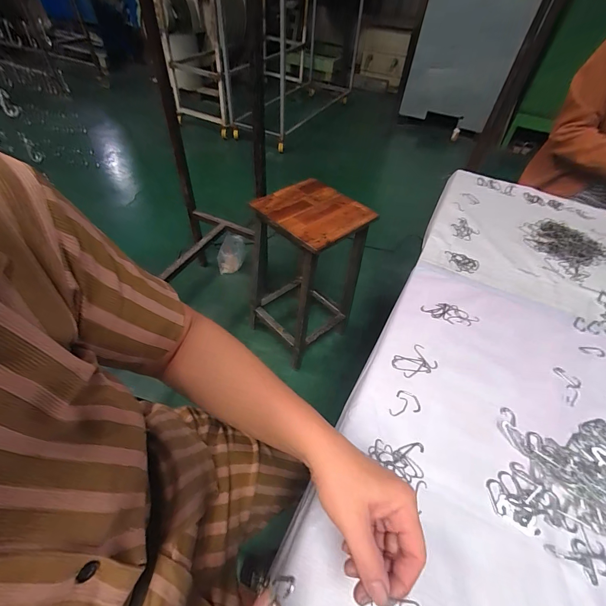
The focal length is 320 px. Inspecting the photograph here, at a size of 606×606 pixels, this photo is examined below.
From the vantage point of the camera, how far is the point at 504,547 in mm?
333

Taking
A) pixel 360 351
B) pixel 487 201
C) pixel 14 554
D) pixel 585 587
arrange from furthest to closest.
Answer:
pixel 360 351
pixel 487 201
pixel 585 587
pixel 14 554

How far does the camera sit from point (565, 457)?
0.39 meters

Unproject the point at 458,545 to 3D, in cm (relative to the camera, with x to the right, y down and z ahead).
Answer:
(16.0, 25.0, 33.3)

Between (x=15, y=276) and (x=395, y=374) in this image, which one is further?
(x=395, y=374)

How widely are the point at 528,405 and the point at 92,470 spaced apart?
0.49m

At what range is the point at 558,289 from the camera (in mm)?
594

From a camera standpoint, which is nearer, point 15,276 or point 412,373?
point 15,276

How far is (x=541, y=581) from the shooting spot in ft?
1.04

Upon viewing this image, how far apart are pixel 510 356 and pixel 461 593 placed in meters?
0.31

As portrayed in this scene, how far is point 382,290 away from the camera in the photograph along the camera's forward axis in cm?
181.2

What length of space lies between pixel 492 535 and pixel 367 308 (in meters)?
1.52

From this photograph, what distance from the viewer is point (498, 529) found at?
343 mm

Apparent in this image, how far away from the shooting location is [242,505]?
0.45m

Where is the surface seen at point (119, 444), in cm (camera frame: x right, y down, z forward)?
(-13.0, 10.1, 22.9)

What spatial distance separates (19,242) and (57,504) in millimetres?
150

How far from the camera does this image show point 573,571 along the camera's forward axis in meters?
0.32

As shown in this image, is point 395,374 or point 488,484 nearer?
point 488,484

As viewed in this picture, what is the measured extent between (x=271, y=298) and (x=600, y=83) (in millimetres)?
1189

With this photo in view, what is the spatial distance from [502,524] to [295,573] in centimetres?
22.5

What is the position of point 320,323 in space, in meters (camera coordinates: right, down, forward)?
(0.079, 0.093, 1.455)

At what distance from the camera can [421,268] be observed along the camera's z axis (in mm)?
610

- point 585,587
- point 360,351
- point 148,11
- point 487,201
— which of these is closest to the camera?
point 585,587
